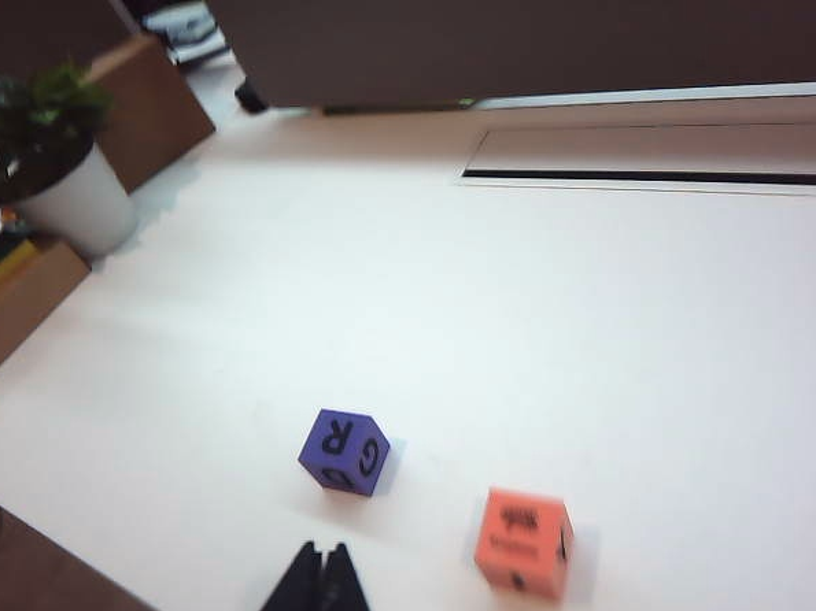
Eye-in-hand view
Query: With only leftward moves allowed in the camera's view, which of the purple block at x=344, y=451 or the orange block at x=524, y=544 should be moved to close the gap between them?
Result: the orange block
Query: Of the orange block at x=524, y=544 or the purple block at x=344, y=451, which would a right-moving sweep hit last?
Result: the orange block
